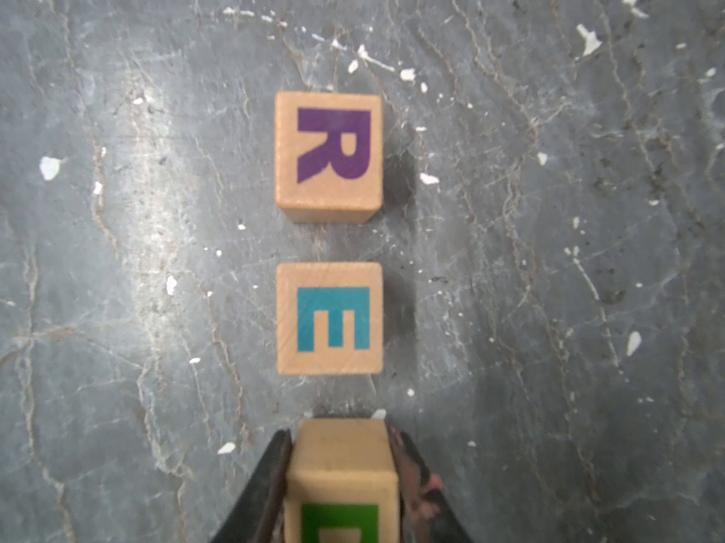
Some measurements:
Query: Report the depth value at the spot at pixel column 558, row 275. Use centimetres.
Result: Approximately 12.3 cm.
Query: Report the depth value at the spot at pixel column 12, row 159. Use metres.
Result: Approximately 0.100 m.
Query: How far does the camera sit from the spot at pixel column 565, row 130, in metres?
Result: Approximately 0.122 m.
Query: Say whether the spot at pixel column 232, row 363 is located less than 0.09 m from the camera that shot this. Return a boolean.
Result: False
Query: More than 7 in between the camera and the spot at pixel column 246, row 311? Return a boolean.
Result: False
